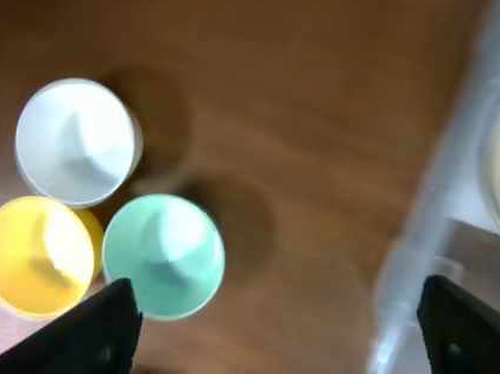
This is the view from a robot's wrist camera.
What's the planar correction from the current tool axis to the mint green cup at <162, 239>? 13.0 centimeters to the left and 18.3 centimeters down.
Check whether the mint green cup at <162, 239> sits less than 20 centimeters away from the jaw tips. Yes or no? No.
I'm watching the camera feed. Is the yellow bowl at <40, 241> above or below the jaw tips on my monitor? Above.
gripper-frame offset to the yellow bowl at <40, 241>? 26.7 centimeters to the left, 19.1 centimeters down and 26.6 centimeters forward.
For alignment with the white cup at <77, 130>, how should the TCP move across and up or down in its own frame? 22.0 centimeters to the left and 7.7 centimeters down.
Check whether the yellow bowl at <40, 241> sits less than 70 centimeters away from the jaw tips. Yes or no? Yes.
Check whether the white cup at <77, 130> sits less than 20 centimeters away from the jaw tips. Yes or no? No.
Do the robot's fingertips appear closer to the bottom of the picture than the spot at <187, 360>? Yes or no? No.
